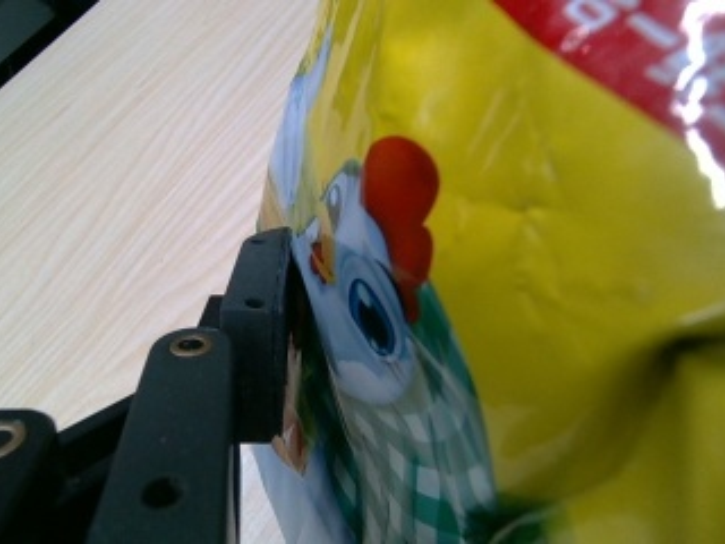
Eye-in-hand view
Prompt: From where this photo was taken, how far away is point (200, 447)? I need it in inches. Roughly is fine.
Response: 2

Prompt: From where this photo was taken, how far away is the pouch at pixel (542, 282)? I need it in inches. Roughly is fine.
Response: 2

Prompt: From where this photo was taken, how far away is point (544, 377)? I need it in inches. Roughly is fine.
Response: 2

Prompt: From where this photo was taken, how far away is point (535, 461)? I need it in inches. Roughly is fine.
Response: 2

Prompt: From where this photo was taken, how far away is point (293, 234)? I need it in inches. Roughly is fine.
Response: 4

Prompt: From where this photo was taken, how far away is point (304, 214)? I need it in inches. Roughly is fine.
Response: 3

